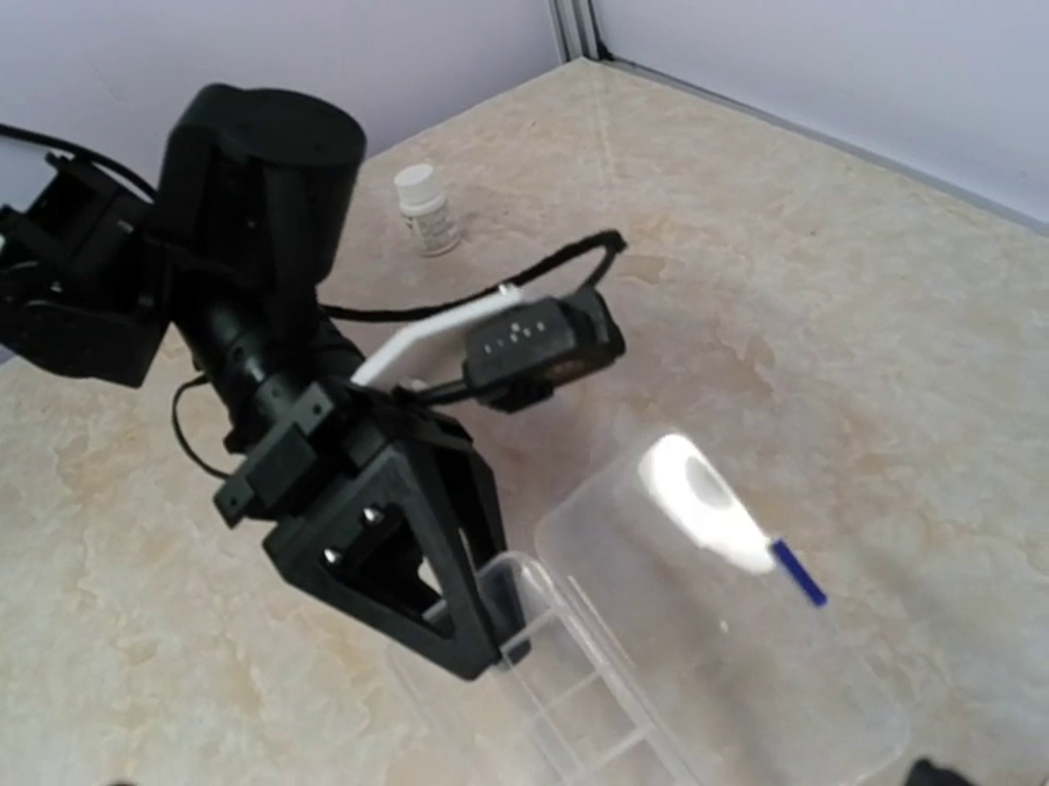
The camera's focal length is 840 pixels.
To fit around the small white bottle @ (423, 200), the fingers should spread 0.032m.
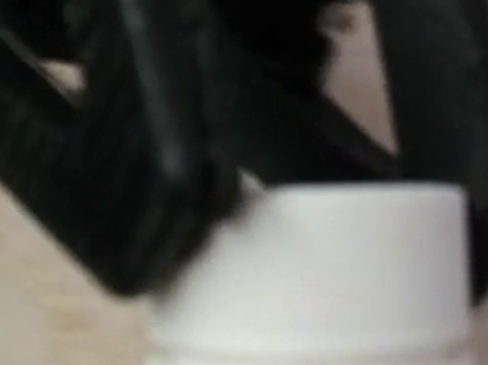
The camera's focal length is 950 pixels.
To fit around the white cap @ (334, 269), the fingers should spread 0.013m.
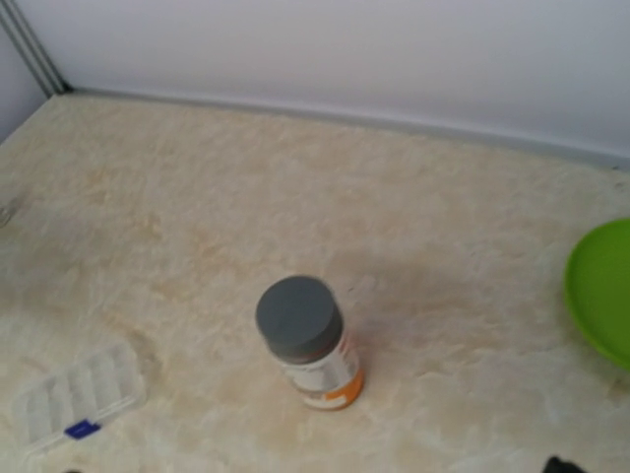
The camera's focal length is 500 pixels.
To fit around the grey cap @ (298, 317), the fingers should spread 0.048m.
